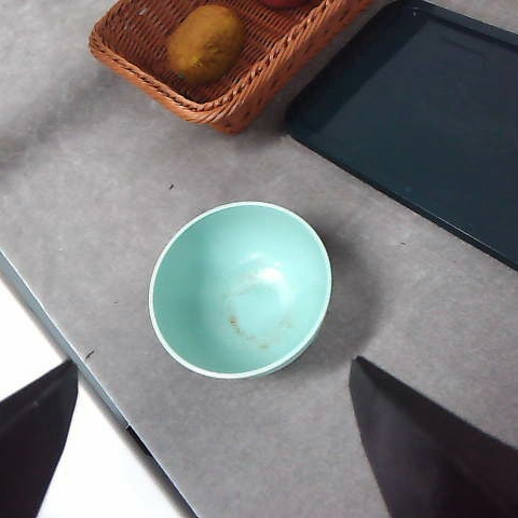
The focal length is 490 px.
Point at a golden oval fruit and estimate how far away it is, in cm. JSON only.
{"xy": [206, 42], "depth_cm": 41.7}
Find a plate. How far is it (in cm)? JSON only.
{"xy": [432, 118], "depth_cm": 36.9}
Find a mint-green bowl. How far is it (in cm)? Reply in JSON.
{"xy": [241, 288], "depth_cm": 36.2}
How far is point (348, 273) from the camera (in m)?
0.34
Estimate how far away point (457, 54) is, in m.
0.38
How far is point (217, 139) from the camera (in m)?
0.43
